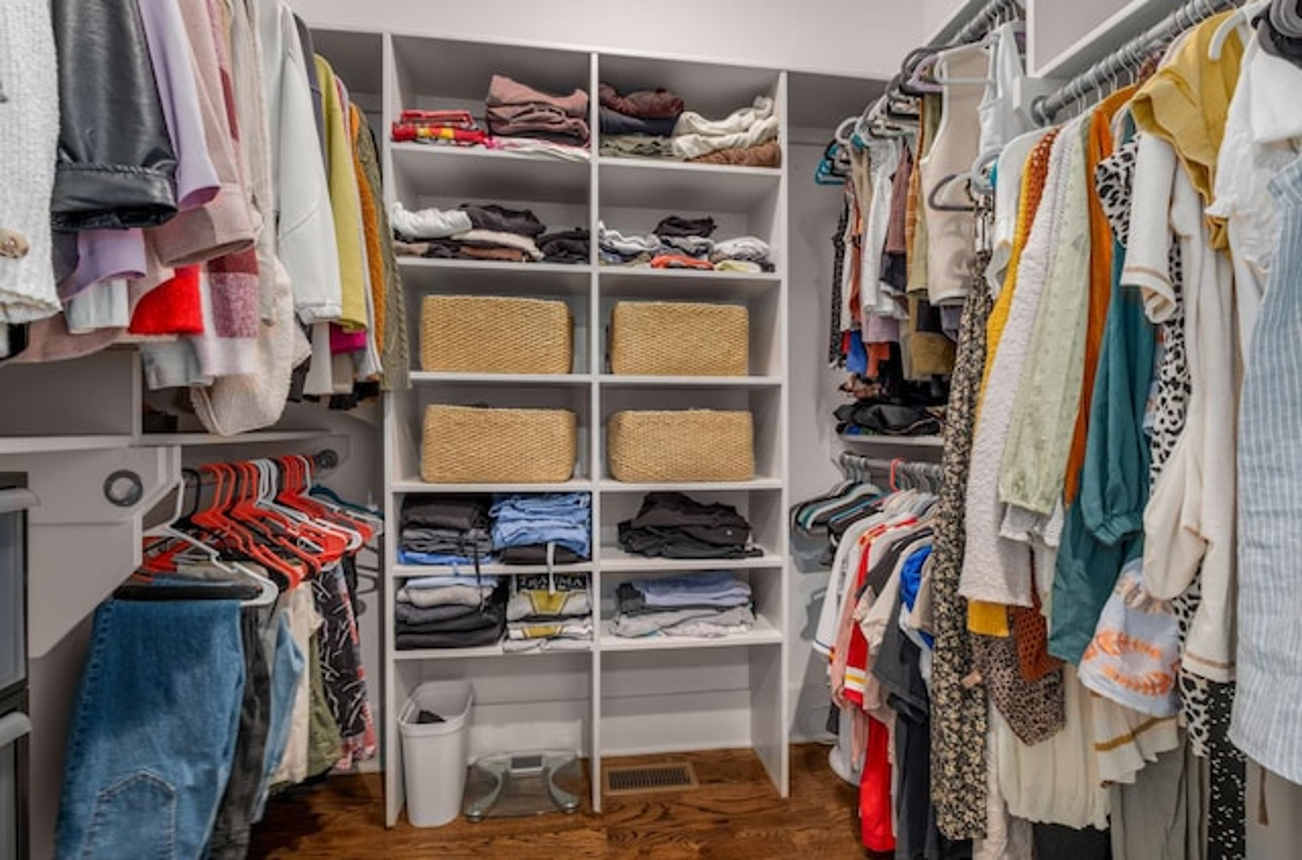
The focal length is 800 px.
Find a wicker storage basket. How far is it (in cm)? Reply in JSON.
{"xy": [497, 446], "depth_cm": 203.2}
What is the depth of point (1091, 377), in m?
1.23
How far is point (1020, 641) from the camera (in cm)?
134.1
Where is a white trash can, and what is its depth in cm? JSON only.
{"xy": [436, 751], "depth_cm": 197.8}
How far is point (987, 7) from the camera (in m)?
1.77
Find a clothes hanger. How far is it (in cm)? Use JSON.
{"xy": [208, 558], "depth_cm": 152.7}
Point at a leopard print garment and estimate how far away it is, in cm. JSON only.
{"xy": [953, 608], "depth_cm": 142.5}
